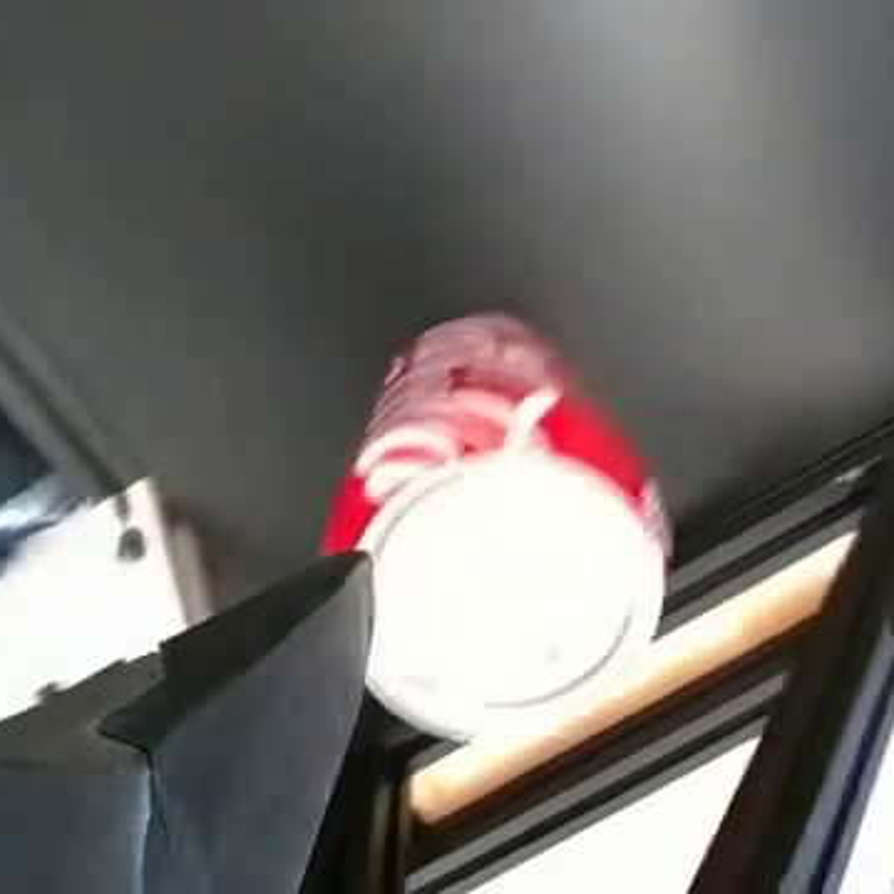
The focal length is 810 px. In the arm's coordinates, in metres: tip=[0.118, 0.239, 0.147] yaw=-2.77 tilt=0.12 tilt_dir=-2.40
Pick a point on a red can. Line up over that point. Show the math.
Red can: at (497, 505)
Spot straight below the gripper: (610, 527)
Offset right in the image: about -0.017 m
Offset up in the image: about 0.005 m
Image right, in the arm's axes = (cos(yaw), sin(yaw)) = (cos(-2.77), sin(-2.77)) = (-0.932, -0.363)
Image up, in the arm's axes = (-sin(yaw), cos(yaw)) = (0.363, -0.932)
Move = offset right * image right + offset up * image up = -0.017 * (-0.932, -0.363) + 0.005 * (0.363, -0.932) = (0.018, 0.002) m
Target = tip + move = (0.118, 0.239) + (0.018, 0.002) = (0.136, 0.241) m
Length of the move = sqrt(0.018^2 + 0.002^2) = 0.018 m
Lined up before moving (within 0.02 m)? 0.018 < 0.02, so yes
